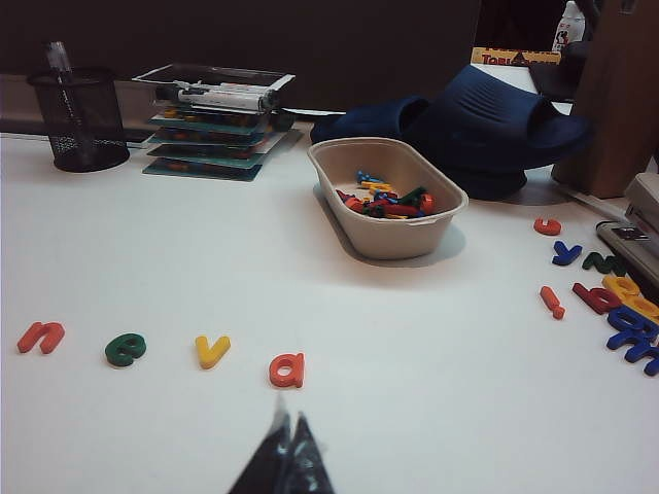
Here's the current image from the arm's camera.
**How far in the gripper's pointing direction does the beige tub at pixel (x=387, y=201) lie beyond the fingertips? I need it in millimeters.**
335 mm

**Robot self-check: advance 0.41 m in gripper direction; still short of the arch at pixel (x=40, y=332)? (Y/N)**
N

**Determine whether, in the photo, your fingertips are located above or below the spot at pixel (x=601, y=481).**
above

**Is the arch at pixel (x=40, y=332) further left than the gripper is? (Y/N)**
Y

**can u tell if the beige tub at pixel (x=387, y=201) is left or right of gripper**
right

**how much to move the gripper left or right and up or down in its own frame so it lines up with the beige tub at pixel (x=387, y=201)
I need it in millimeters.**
51 mm right and 112 mm down

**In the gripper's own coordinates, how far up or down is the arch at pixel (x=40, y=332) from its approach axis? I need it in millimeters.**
132 mm down

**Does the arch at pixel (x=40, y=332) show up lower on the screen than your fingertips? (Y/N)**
N

